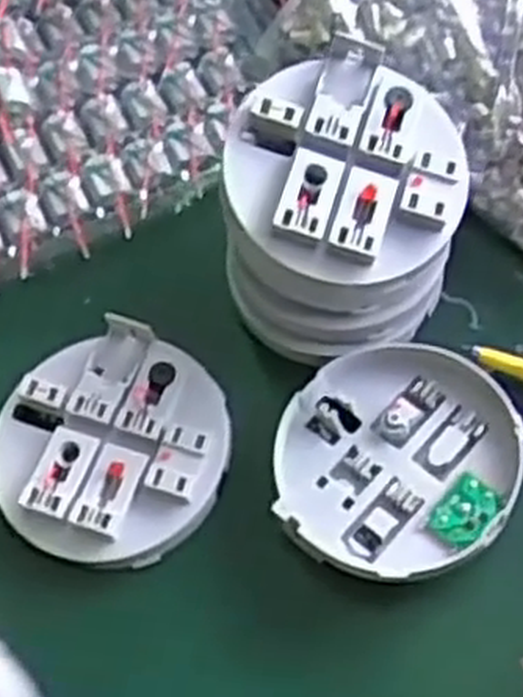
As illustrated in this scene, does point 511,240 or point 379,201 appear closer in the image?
point 379,201

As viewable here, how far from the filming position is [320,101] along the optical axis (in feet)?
1.44

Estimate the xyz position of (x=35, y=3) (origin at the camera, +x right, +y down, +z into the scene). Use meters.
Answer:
(-0.123, -0.190, 0.572)

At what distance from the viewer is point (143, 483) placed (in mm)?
457

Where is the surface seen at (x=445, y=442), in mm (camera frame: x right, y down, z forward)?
(82, 42, 453)

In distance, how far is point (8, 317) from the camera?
1.698 ft

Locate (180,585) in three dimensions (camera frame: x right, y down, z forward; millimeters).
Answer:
(-36, 108, 485)

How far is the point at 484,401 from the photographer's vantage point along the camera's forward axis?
0.45m

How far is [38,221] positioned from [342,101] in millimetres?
171

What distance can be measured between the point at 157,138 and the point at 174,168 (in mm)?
20

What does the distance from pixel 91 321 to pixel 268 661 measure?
0.18 meters

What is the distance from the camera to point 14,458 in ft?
1.56

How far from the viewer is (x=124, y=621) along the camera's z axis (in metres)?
0.48

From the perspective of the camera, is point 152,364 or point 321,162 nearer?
point 321,162

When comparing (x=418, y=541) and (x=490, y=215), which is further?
(x=490, y=215)

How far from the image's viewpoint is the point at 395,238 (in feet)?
1.38

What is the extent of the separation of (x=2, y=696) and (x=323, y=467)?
15.7 centimetres

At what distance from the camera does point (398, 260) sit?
42.2 cm

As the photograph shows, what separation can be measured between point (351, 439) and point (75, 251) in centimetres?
16.9

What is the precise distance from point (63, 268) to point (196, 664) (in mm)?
200

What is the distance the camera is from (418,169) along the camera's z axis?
428mm
